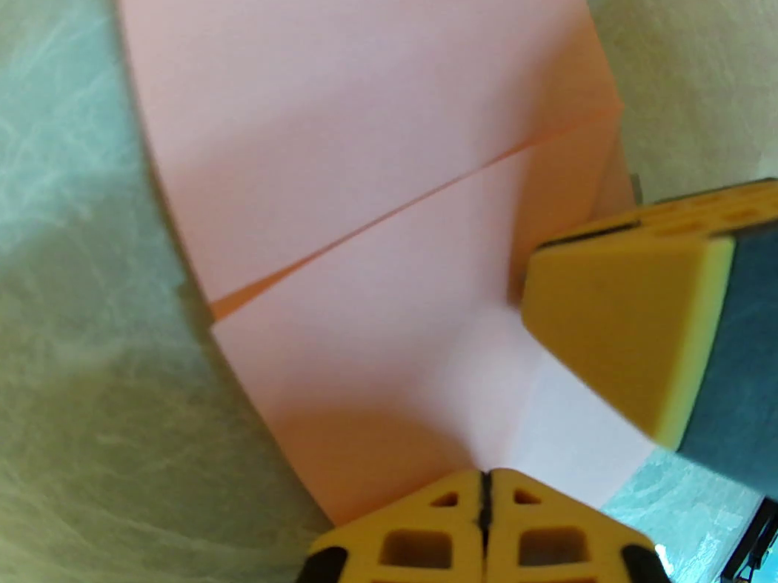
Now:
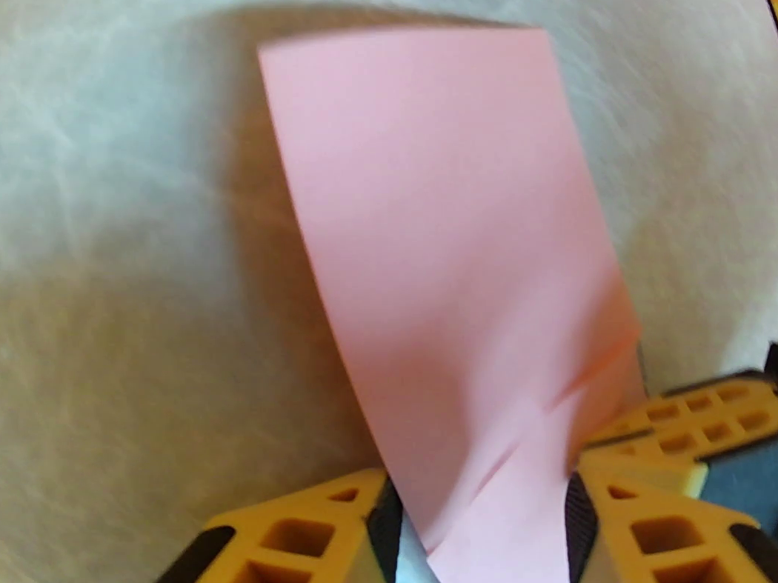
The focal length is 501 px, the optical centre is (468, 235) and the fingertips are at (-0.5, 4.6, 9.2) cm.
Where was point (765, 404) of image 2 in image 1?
out of view
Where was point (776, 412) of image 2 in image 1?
out of view
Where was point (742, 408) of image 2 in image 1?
[770, 197]
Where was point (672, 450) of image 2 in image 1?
[677, 233]
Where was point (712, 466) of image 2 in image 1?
[741, 245]
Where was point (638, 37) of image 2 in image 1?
out of view
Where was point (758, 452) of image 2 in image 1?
out of view
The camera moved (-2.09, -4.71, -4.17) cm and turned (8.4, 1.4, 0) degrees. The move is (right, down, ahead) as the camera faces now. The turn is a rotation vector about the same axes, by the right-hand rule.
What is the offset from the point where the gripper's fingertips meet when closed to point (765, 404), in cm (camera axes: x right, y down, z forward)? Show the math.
Match in image 1: out of view, so can't triangulate
Depth by eye ≈ 12.0 cm
Right of the camera ≈ 8.7 cm
Down from the camera ≈ 5.0 cm
Offset = (right, down, depth) - fingertips = (8.7, 5.0, 12.0) - (-0.5, 4.6, 9.2) = (9.2, 0.4, 2.8) cm
Is that point where the fingertips would close? no
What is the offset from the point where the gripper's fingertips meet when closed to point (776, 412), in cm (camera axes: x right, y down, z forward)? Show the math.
Match in image 1: out of view, so can't triangulate
Depth by eye ≈ 11.4 cm
Right of the camera ≈ 8.8 cm
Down from the camera ≈ 5.0 cm
Offset = (right, down, depth) - fingertips = (8.8, 5.0, 11.4) - (-0.5, 4.6, 9.2) = (9.3, 0.4, 2.2) cm
Is that point where the fingertips would close? no
